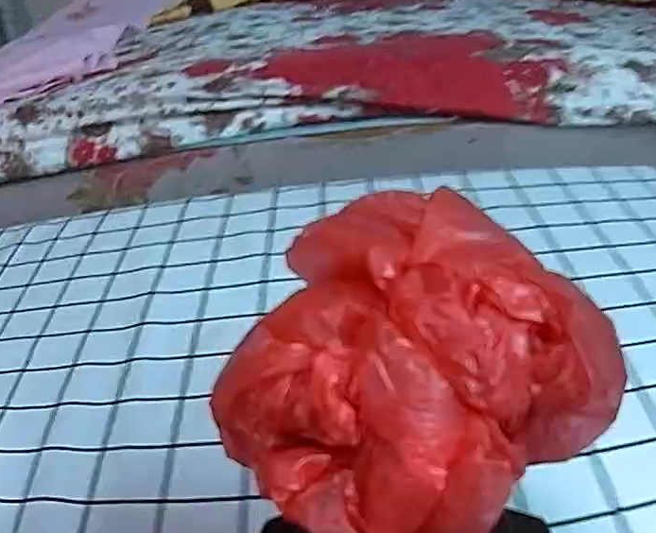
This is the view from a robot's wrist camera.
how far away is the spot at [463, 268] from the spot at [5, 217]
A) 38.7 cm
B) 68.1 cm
B) 68.1 cm
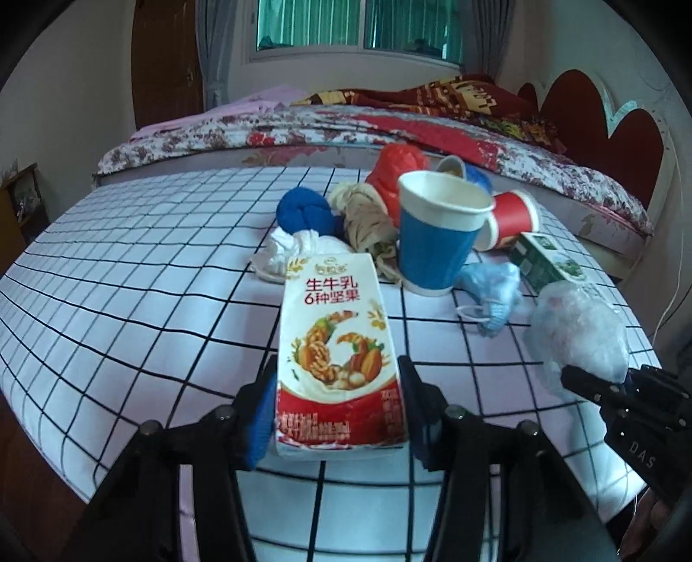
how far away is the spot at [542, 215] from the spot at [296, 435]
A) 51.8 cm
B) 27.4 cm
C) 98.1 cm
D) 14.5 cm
A) 51.8 cm
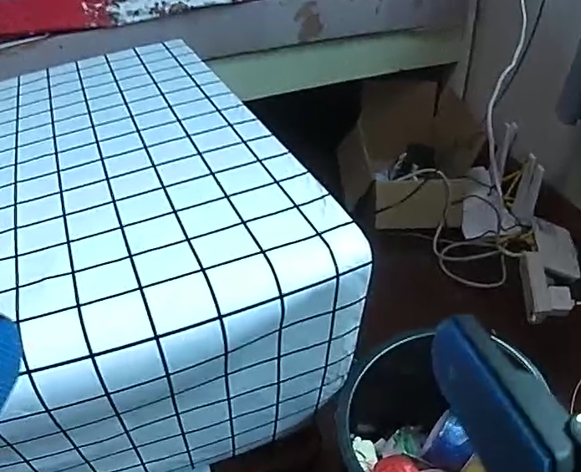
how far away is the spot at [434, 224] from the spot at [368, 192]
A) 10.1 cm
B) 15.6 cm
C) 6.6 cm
B) 15.6 cm
